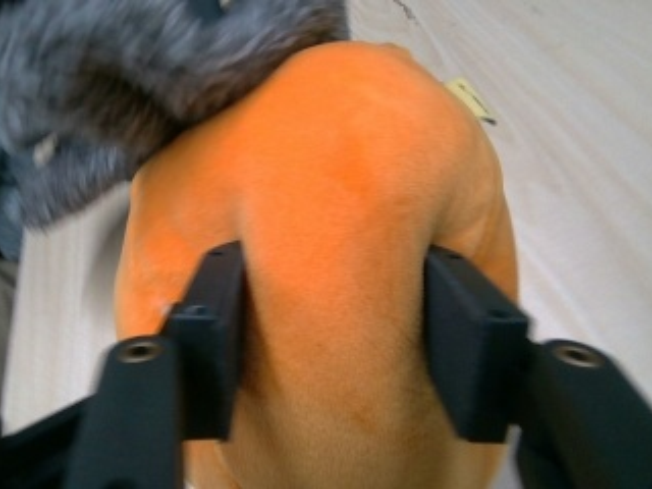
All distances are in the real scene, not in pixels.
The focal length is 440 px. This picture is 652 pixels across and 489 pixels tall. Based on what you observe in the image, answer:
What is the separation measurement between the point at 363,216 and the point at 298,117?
0.03 m

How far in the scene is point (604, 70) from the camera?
27.7cm

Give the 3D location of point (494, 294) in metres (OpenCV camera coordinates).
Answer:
(0.028, 0.008, 0.078)

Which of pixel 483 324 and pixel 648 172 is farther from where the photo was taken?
pixel 648 172

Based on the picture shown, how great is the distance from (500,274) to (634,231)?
0.13 metres

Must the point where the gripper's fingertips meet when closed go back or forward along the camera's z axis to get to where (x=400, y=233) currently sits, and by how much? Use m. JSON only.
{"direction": "back", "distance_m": 0.023}

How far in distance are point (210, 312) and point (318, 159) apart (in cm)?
4.2

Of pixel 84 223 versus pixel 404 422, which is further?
pixel 84 223

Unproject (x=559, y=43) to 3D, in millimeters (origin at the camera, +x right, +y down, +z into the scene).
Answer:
(148, -129, 296)

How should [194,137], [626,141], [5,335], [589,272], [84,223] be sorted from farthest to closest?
1. [5,335]
2. [626,141]
3. [84,223]
4. [589,272]
5. [194,137]

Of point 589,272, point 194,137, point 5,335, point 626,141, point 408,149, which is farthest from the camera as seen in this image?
point 5,335

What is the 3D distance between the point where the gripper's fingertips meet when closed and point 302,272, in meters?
0.03

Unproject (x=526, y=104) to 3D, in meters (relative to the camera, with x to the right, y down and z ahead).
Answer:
(0.113, -0.079, 0.260)

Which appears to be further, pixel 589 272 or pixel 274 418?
pixel 589 272

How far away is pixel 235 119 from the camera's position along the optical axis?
0.11 metres

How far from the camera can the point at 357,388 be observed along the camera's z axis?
83 mm

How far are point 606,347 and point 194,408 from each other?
163 millimetres

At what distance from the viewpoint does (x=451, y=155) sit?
10.0cm

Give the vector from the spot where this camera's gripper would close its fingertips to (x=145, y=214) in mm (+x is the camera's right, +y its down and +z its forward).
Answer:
(-51, -15, 11)

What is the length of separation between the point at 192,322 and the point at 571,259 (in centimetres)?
18.1

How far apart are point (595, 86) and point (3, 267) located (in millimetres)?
414

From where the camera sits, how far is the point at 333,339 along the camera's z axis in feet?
0.27

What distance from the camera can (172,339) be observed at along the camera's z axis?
0.07 m

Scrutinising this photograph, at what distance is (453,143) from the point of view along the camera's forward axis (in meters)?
0.10

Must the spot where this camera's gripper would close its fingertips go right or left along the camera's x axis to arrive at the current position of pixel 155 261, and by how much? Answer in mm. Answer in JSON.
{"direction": "left", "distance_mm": 42}

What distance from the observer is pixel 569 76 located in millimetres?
275

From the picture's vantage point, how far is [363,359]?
3.27 inches
